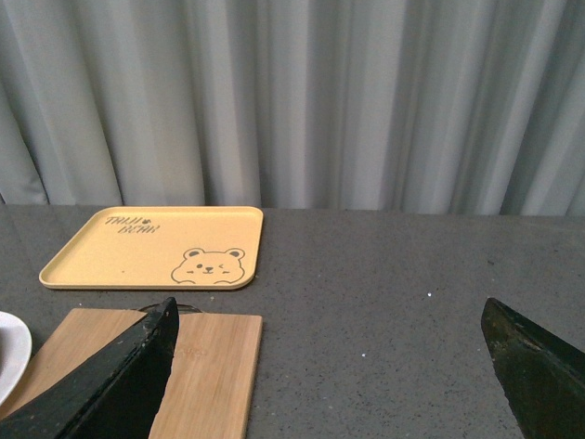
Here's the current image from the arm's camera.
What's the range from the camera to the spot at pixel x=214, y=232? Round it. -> 64 centimetres.
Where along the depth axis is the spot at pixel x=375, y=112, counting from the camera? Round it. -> 64 centimetres.
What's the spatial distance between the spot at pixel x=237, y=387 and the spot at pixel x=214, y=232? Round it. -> 33 centimetres.
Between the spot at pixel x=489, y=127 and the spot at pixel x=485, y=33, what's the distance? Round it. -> 16 centimetres.
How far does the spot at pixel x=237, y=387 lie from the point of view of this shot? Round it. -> 35 centimetres.
